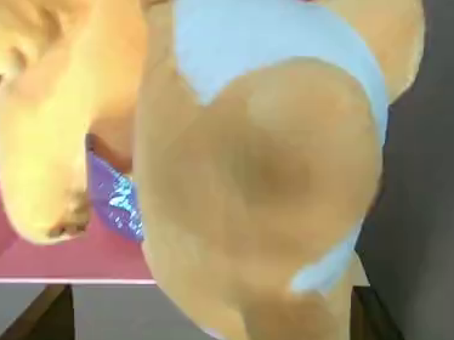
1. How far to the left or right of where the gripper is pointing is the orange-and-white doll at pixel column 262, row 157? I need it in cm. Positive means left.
-1.5
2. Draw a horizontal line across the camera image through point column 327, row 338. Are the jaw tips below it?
no
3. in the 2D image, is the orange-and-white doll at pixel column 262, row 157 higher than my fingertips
yes
